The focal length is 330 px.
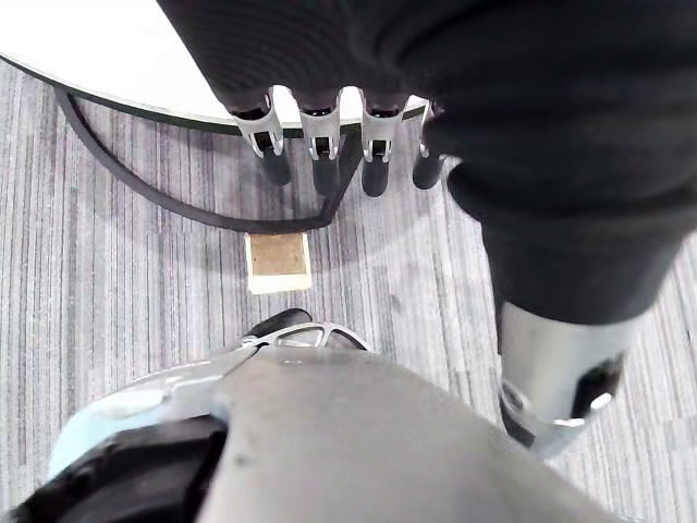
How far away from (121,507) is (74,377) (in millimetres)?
588

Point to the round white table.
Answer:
(98, 55)

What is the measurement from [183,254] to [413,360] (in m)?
0.42

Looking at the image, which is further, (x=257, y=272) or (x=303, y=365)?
(x=257, y=272)

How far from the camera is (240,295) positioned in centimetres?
54.0

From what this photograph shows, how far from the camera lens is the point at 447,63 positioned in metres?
0.06

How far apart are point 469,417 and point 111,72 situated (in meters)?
0.32

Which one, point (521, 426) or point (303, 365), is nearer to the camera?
point (521, 426)

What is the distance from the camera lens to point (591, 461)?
606mm

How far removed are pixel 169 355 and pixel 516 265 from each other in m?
0.57

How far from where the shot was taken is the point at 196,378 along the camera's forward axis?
10.5 centimetres

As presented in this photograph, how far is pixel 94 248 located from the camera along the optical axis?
1.703ft

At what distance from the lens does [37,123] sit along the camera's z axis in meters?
0.52

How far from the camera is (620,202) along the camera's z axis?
0.05 m

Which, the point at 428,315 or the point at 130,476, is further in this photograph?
the point at 428,315

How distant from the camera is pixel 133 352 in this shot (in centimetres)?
50.9

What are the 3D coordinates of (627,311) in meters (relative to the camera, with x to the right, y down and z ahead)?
(0.051, 0.008, 0.062)

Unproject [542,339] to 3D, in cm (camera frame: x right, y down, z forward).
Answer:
(3.9, 1.4, 6.9)
